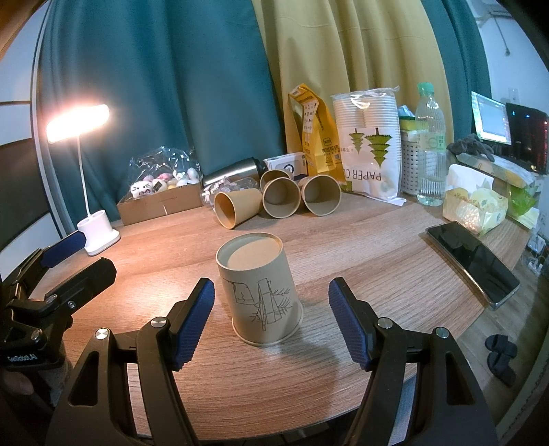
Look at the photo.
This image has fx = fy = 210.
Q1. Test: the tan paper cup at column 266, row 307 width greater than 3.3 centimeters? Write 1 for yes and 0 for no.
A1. 1

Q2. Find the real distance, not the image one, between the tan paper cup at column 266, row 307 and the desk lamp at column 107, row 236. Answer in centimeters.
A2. Best guess: 47.5 centimeters.

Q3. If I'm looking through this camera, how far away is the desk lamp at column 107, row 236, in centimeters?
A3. The camera is 40.5 centimeters from the desk lamp at column 107, row 236.

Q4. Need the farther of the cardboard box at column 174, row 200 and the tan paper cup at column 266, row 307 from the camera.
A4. the cardboard box

